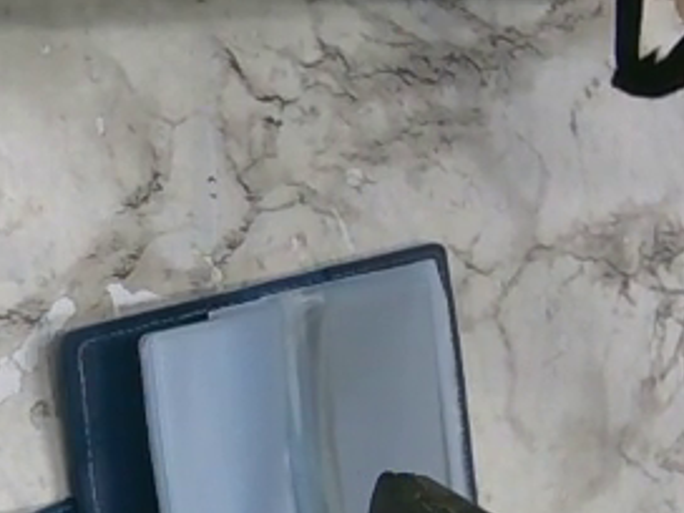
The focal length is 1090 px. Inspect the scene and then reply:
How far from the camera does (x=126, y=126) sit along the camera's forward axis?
0.28 meters

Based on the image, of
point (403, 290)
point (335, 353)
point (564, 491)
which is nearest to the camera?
point (335, 353)

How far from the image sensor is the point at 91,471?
254 mm

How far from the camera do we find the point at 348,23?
35.4cm

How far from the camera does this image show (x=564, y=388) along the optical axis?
1.438 feet

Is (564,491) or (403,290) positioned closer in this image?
(403,290)

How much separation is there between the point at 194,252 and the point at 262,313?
0.081ft

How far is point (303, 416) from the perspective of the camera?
309mm

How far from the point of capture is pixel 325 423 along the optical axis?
0.32 m

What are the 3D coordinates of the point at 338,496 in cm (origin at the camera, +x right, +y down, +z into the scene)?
(-0.2, 7.0, 31.8)

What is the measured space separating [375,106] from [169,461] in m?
0.15

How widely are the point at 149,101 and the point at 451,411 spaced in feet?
0.47

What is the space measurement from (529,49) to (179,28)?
172 mm

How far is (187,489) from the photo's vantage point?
0.867 feet

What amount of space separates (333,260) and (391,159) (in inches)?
1.72

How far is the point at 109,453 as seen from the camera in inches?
10.11

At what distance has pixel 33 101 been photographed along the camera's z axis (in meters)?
0.26

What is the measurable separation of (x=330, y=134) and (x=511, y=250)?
102 millimetres

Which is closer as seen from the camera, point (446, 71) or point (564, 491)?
point (446, 71)

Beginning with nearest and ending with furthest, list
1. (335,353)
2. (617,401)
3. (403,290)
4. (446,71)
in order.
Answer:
(335,353), (403,290), (446,71), (617,401)

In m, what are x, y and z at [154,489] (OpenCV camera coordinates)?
(-0.046, 0.057, 0.263)

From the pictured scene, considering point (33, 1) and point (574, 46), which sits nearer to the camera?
point (33, 1)

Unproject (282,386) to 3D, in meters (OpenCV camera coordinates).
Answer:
(-0.017, 0.036, 0.303)
